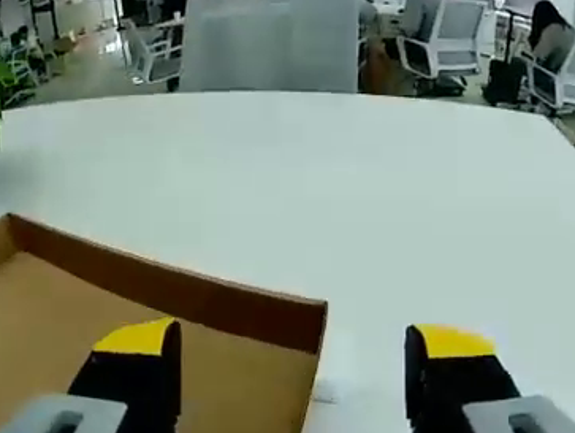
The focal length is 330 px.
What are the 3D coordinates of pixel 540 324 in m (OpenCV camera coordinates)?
(0.240, 0.111, 0.239)

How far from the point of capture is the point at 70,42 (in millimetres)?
3940

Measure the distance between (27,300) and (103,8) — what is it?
602.9 centimetres

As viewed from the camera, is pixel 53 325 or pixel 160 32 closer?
pixel 53 325

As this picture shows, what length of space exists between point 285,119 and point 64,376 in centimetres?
53.7

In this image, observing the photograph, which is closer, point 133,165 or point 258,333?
point 258,333

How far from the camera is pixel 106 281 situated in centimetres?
22.1

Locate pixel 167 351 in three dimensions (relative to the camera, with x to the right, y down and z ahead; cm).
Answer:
(-3.5, 4.1, 9.0)

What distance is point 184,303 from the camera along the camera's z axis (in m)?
0.204

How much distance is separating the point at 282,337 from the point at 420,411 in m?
0.125

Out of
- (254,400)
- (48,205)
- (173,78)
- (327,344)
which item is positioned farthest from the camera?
(173,78)

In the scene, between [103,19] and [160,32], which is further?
[103,19]

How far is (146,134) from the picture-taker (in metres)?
0.584

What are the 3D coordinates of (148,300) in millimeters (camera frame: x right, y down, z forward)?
(-96, 61, 214)

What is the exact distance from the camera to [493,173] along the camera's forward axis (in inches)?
16.88

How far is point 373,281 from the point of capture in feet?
1.008

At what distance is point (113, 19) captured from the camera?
14.177 feet

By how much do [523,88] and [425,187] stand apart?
2670 millimetres

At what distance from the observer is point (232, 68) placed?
0.748 meters

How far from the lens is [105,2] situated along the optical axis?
4121 millimetres

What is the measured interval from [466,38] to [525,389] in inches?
91.70

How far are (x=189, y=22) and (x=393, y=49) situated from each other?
1.926 metres

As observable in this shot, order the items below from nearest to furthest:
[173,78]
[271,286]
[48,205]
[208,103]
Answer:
[271,286], [48,205], [208,103], [173,78]
